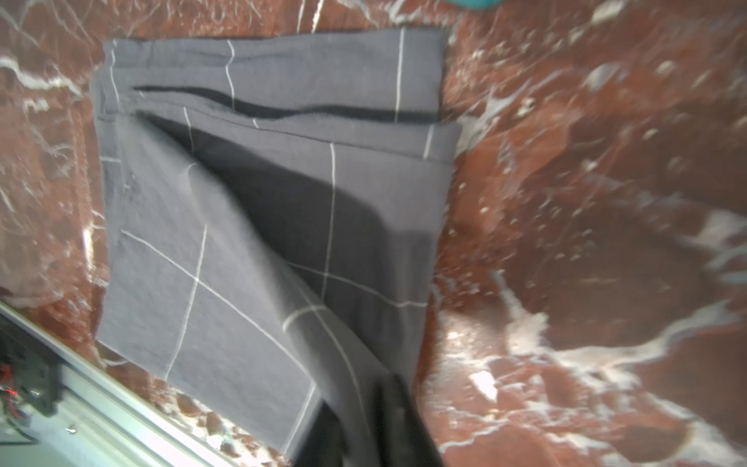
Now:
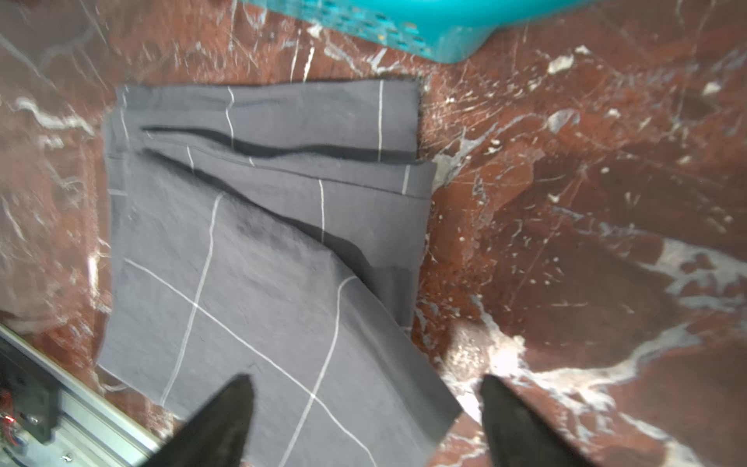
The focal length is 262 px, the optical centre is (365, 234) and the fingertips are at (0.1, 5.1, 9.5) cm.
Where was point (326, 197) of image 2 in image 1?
[338, 162]
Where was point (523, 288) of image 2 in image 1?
[549, 263]
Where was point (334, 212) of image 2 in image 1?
[346, 179]
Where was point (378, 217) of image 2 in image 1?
[395, 184]
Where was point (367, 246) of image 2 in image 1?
[382, 216]
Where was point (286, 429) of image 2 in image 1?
[293, 405]
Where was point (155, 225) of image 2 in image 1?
[153, 194]
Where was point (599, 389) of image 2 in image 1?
[625, 368]
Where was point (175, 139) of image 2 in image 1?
[171, 99]
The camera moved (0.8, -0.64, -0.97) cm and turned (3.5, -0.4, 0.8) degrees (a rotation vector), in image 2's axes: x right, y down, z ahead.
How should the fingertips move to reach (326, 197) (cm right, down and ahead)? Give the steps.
Same point in image 1: (338, 162)
Lens distortion: small, but non-square pixels can throw off triangulation
Depth by eye ≈ 14.3 cm
Right of the camera = (x - centre x) · depth / focal length = (326 - 365) · 14.3 / 262 = -2.1 cm
Down from the camera = (y - centre y) · depth / focal length = (197 - 234) · 14.3 / 262 = -2.0 cm
From the fingertips = (right, down, depth) - fingertips = (-2.1, -2.0, 14.3) - (0.1, 5.1, 9.5) = (-2.2, -7.1, 4.8) cm
Would closing now pinch that exact spot? no
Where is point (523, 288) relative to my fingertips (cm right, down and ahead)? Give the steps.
Same point in image 1: (549, 263)
Lens distortion: small
Corrected for the turn = (549, 263) rotated by (-3.5, 0.4, -0.8) degrees = (554, 277)
Parallax in x = 554 - 523 = 31 px
Pixels from centre = 554 - 365 = 189 px
Depth = (focal length · move right - pixels from centre · move ahead) / parallax = (262 · 0.8 - 189 · (-0.97)) / 31 = (209.6 - (-183.33)) / 31 = 392.93 / 31 = 12.7 cm
Right of the camera ≈ 7.7 cm
Down from the camera ≈ 2.4 cm
From the fingertips = (right, down, depth) - fingertips = (7.7, 2.4, 12.7) - (0.1, 5.1, 9.5) = (7.6, -2.7, 3.2) cm
Would closing now pinch that exact spot? no
